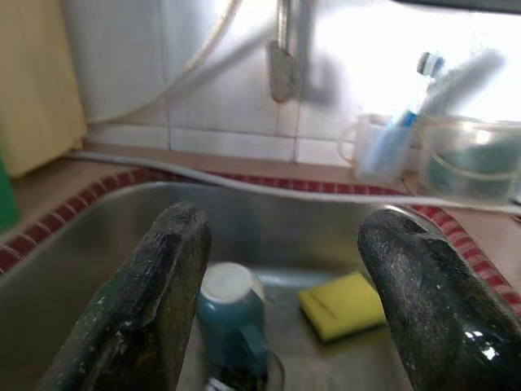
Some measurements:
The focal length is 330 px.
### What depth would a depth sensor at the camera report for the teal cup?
It's 12.7 inches away.

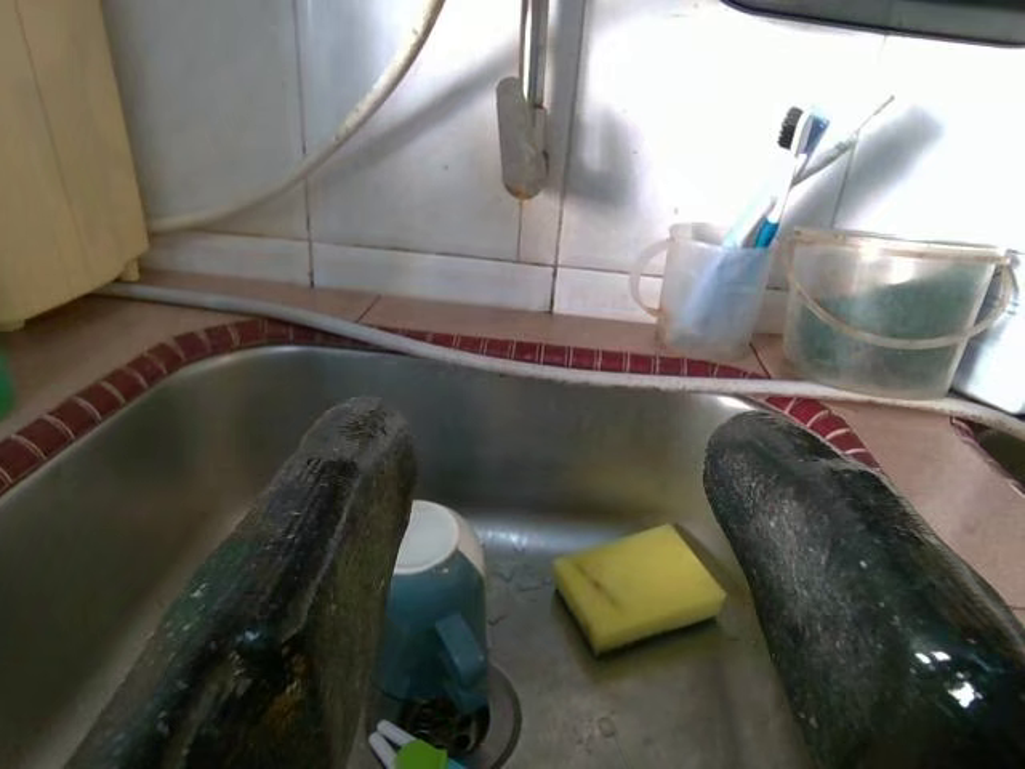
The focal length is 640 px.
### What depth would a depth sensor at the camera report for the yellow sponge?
It's 16.7 inches away.

